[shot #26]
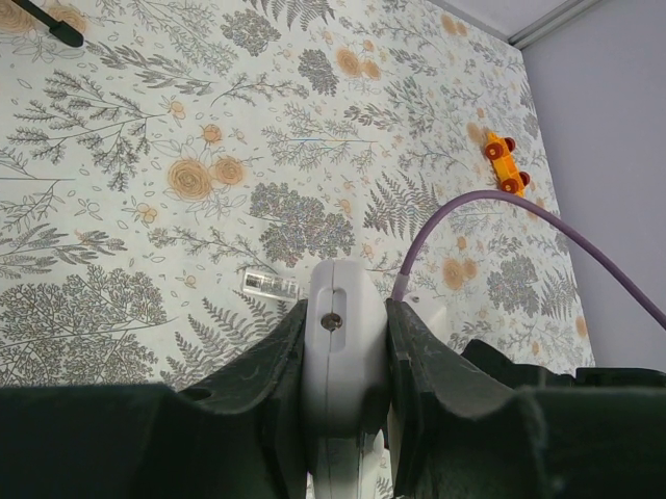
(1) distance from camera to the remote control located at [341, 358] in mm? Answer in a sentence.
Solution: In camera coordinates, the remote control located at [341, 358] has a depth of 100 millimetres.
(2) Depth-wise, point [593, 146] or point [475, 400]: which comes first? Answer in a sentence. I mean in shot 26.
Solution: For point [593, 146] versus point [475, 400], closer to the camera is point [475, 400].
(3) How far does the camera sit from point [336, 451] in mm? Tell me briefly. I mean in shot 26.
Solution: From the lens, point [336, 451] is about 103 millimetres away.
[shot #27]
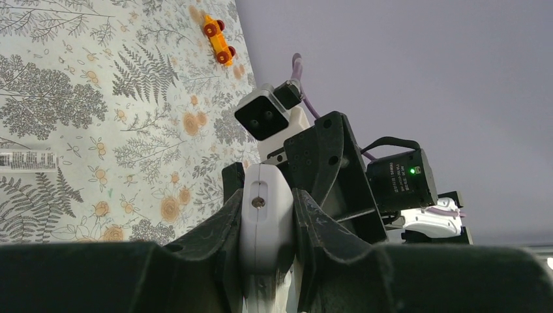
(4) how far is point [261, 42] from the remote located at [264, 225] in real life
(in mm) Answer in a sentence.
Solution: A string stretched from the remote located at [264, 225] to point [261, 42] would measure 848 millimetres.
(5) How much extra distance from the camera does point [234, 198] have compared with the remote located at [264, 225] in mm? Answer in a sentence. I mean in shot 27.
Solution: Subtracting the depth of the remote located at [264, 225] from that of point [234, 198] gives 26 millimetres.
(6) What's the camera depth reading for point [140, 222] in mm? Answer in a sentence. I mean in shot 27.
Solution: From where the picture was taken, point [140, 222] is about 397 millimetres away.
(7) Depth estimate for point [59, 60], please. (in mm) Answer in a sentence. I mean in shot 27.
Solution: The estimated depth of point [59, 60] from the camera is 330 millimetres.
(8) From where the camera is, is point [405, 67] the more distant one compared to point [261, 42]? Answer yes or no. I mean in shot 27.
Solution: no
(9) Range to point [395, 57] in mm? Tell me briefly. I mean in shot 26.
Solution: The range from the camera to point [395, 57] is 649 millimetres.
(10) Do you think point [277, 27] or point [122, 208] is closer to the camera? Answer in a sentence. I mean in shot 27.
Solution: Measured from the camera, the closer of point [277, 27] and point [122, 208] is point [122, 208].
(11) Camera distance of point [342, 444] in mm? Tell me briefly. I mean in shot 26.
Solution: By my estimate, point [342, 444] is 101 millimetres from the camera.
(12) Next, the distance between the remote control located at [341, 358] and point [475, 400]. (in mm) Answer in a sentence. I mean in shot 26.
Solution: The estimated distance from point [475, 400] to the remote control located at [341, 358] is 37 millimetres.
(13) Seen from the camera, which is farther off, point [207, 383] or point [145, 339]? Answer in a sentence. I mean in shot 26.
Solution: Of the two, point [207, 383] and point [145, 339], the farther is point [145, 339].
